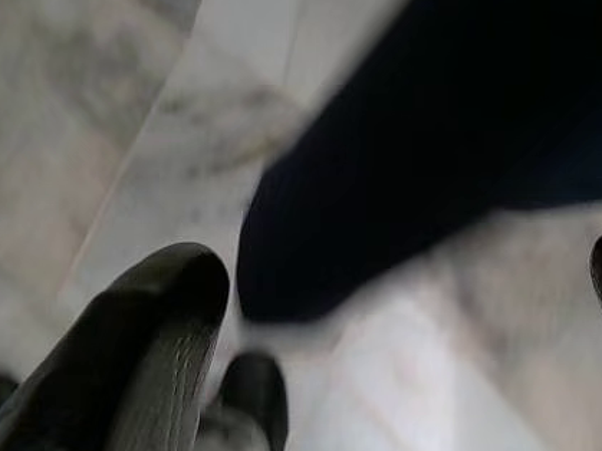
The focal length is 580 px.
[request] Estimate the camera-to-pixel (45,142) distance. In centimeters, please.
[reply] 67.4
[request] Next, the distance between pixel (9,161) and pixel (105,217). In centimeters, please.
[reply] 13.1
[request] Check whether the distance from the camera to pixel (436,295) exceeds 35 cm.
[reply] yes
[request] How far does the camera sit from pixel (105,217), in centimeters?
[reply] 66.1
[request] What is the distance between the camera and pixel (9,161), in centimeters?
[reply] 67.3
